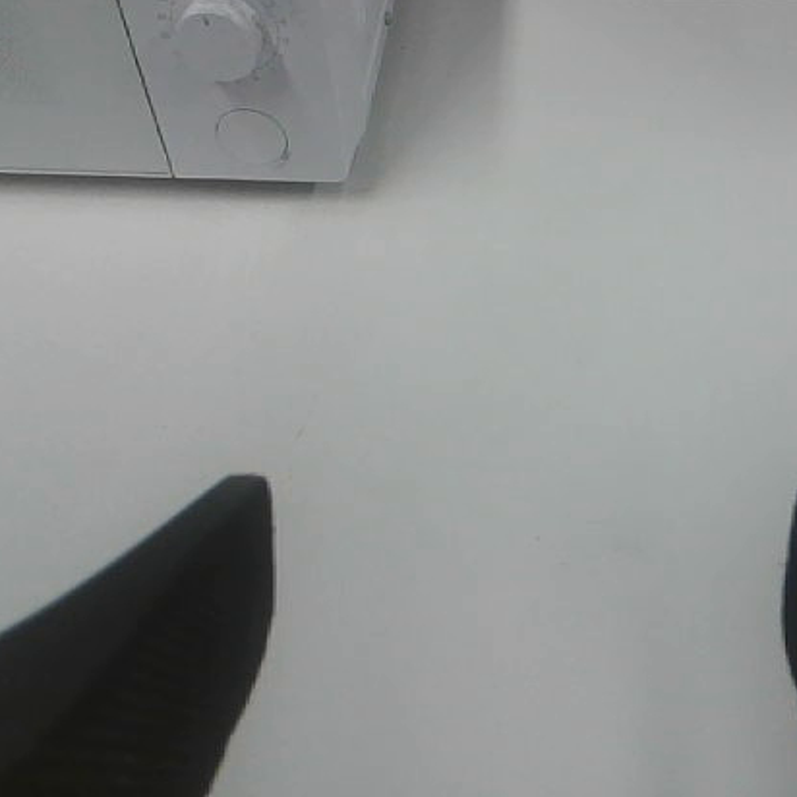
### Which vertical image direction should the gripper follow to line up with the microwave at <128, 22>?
Up.

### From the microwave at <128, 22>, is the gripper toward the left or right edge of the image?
Right.

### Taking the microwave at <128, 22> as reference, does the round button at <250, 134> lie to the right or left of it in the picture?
Right.

